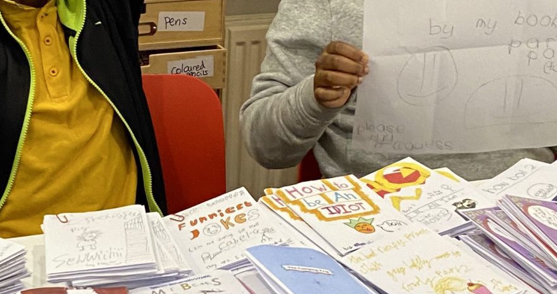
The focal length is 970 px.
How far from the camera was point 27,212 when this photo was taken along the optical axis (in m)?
1.64

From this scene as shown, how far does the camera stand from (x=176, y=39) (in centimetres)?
264

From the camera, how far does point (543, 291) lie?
1303mm

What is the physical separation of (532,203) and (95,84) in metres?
0.74

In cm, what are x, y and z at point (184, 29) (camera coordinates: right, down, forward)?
(-26, -32, 264)

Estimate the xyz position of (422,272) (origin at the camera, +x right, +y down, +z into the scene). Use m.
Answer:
(0.19, 0.16, 1.28)

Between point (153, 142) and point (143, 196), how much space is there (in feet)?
0.34

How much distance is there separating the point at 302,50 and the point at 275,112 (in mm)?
188

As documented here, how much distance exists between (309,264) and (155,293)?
200 mm

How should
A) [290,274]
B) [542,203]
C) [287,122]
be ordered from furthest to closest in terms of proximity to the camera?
[287,122] > [542,203] > [290,274]

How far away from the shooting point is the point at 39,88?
5.41 ft

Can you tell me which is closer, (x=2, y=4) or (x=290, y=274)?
(x=290, y=274)

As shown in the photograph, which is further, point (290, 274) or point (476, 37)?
point (476, 37)

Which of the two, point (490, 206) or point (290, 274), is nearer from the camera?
point (290, 274)

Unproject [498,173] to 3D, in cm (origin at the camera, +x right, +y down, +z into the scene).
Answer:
(42, 5, 191)

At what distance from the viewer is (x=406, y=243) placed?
134 centimetres

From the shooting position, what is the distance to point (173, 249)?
1.30 metres

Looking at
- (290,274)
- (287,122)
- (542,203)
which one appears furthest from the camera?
(287,122)

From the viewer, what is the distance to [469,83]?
5.64 feet

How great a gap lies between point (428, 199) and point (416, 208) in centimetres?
4

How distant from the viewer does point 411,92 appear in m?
1.69

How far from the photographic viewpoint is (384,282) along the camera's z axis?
125cm

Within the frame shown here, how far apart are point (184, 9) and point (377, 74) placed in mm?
1076
